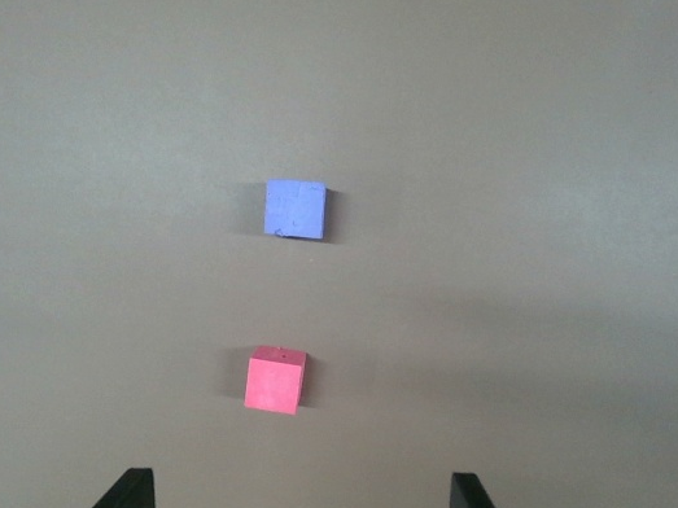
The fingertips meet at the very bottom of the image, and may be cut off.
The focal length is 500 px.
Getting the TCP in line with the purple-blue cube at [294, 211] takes 1 inch to the left and 5 inches up.
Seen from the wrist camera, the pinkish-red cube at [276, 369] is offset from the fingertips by 2 inches to the left.
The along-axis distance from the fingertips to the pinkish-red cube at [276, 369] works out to 16 inches.
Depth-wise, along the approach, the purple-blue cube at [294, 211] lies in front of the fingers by 15 inches.
